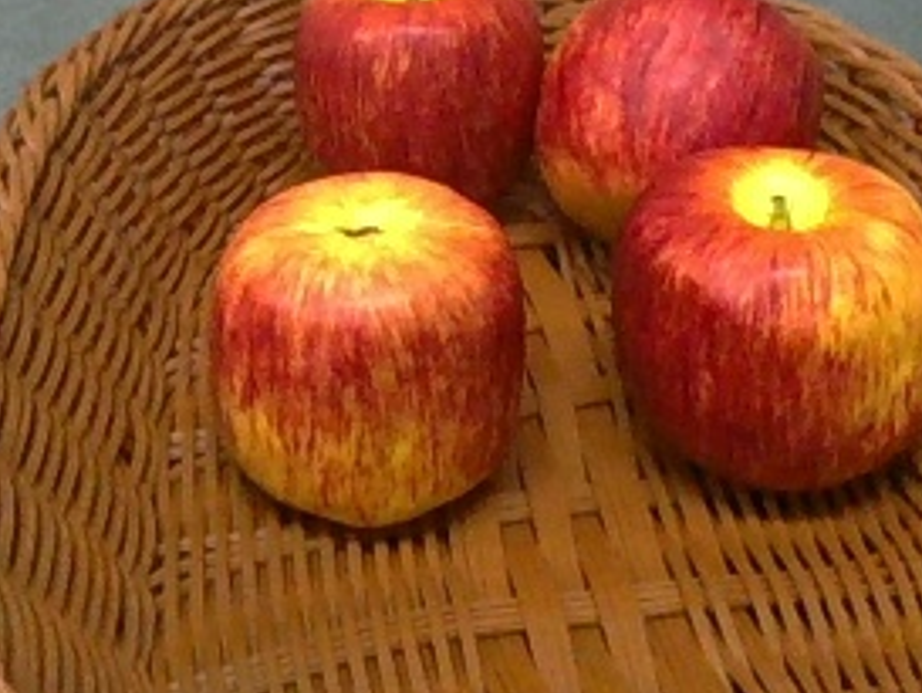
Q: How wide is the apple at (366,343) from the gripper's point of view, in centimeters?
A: Roughly 6.3 cm
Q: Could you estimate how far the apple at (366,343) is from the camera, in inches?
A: Roughly 9.8 in
